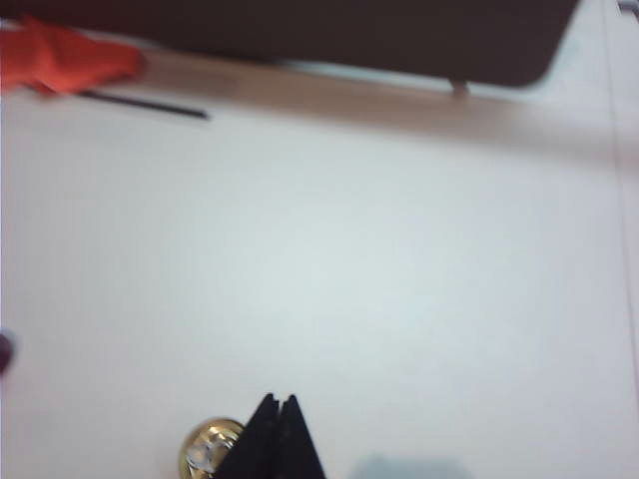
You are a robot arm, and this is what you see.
The surface at (17, 359) and the surface at (380, 99) are 20 in apart.
The surface at (408, 390) and the surface at (165, 187) differ in depth, and the closer of them is the surface at (408, 390).
Looking through the camera, the surface at (380, 99) is about 25 in away.
